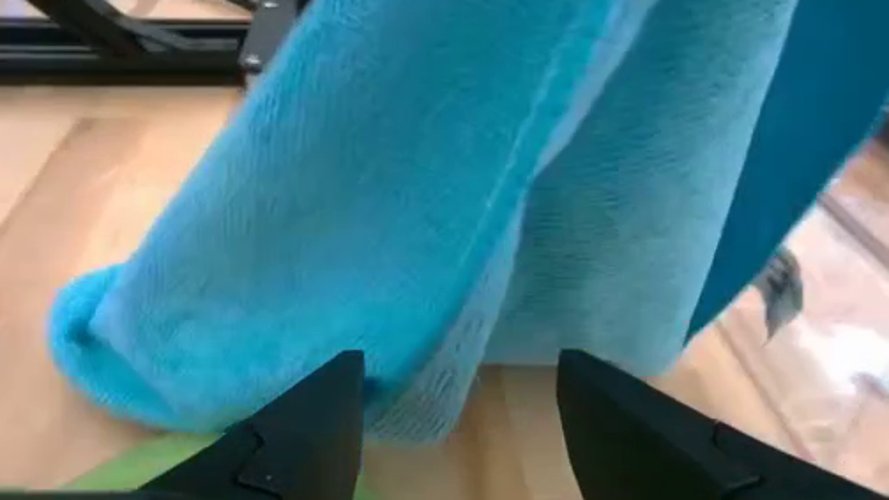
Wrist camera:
Is the blue cloth at pixel (516,196) less than 7.8 cm from where the fingers end?
=> yes
